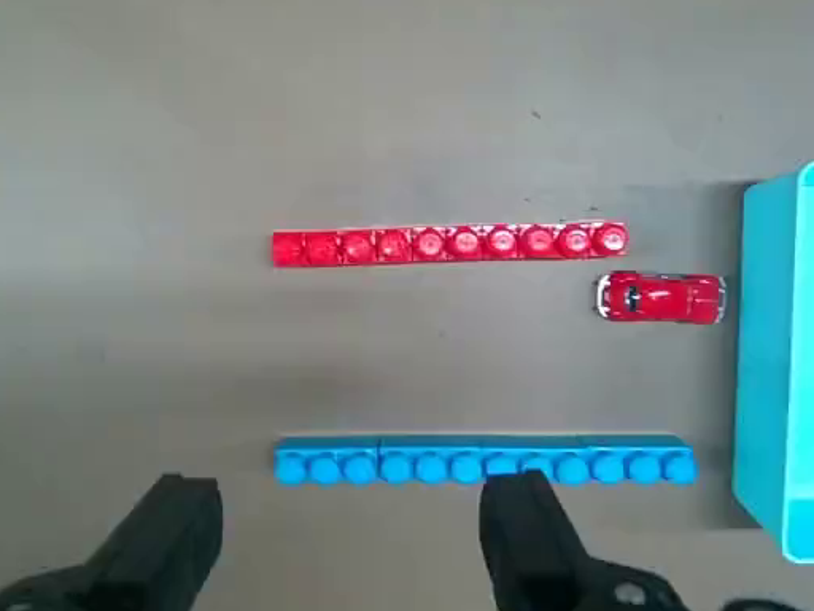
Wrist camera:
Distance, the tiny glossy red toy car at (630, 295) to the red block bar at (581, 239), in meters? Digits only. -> 0.079
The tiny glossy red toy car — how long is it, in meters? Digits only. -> 0.110
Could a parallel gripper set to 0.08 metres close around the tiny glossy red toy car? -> yep
